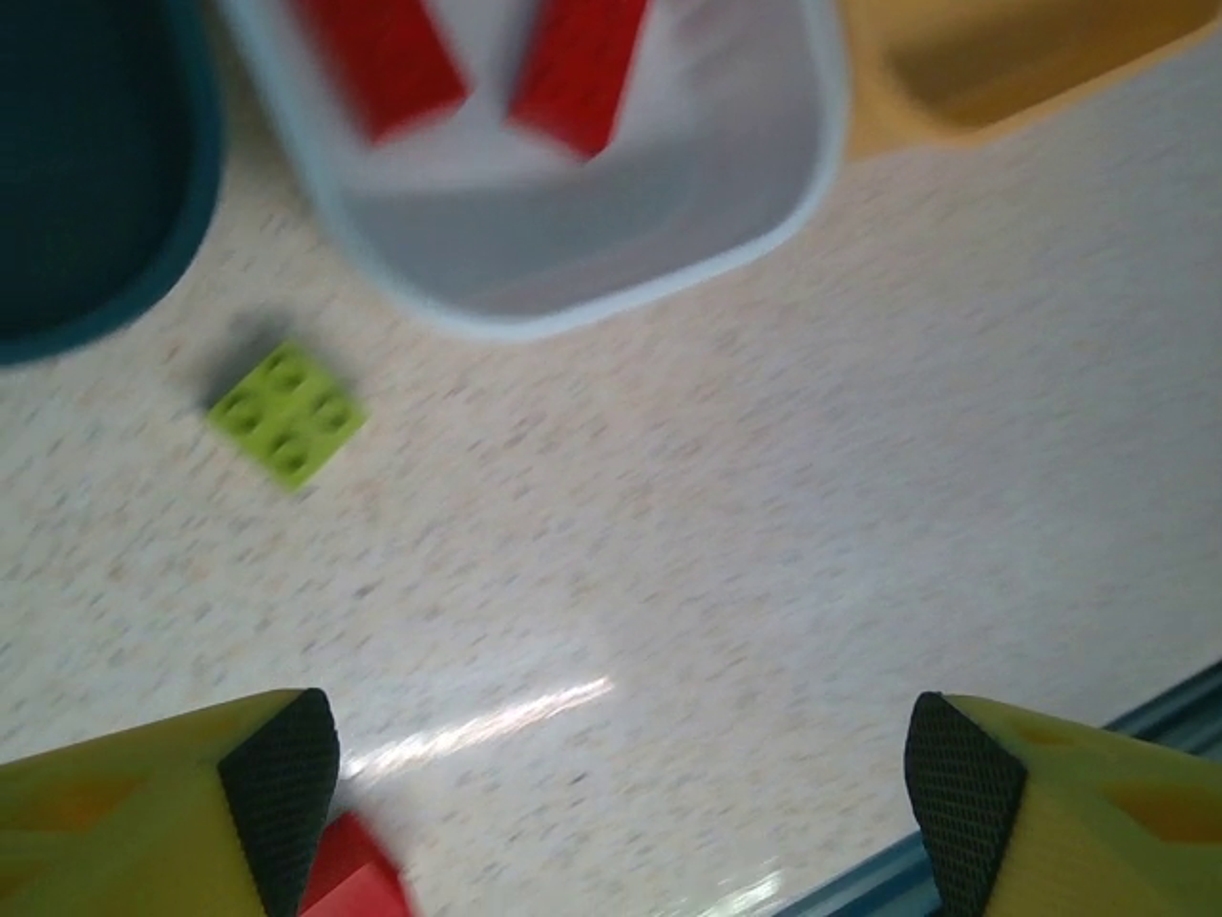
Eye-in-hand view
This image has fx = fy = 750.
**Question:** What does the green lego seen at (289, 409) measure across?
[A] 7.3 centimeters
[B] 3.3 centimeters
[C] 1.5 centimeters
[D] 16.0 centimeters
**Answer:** [B] 3.3 centimeters

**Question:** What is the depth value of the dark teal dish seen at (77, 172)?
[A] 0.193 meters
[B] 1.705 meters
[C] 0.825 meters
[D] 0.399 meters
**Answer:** [A] 0.193 meters

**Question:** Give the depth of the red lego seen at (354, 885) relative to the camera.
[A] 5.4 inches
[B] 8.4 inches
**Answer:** [B] 8.4 inches

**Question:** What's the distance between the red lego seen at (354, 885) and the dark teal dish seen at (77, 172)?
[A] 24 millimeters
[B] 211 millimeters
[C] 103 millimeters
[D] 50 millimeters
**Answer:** [B] 211 millimeters

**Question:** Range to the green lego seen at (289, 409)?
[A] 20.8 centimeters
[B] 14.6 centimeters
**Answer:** [A] 20.8 centimeters

